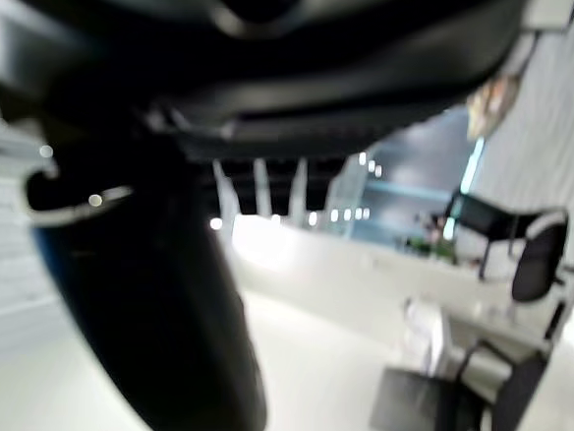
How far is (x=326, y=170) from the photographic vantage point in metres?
0.122

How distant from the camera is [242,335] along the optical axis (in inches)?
3.21

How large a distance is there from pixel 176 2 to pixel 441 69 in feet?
0.139

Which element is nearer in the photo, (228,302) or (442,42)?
(442,42)

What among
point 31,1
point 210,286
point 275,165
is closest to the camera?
point 31,1

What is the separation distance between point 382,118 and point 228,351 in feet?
0.216

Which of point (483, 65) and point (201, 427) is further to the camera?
point (201, 427)

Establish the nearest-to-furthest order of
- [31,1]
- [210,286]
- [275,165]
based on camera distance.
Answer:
[31,1]
[210,286]
[275,165]

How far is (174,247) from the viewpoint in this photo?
0.059 m

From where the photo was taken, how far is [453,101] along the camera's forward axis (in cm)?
5.5

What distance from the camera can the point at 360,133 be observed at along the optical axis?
0.065 metres

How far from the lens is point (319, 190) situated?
14.6 centimetres

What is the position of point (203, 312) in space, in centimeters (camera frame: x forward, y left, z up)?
(6.7, 1.9, -2.2)

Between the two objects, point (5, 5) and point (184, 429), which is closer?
point (5, 5)

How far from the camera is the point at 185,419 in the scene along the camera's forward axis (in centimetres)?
7.7

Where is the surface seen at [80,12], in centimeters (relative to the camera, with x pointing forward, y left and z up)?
(3.9, 2.8, 2.7)

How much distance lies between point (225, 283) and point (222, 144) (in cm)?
3.4

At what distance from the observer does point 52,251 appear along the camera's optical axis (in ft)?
0.186

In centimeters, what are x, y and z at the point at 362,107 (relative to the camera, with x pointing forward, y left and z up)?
(5.6, -1.4, 2.0)

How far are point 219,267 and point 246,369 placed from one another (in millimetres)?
34

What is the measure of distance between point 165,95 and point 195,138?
15 millimetres

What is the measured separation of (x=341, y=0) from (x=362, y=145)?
33 millimetres

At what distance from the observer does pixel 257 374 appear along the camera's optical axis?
0.091 m
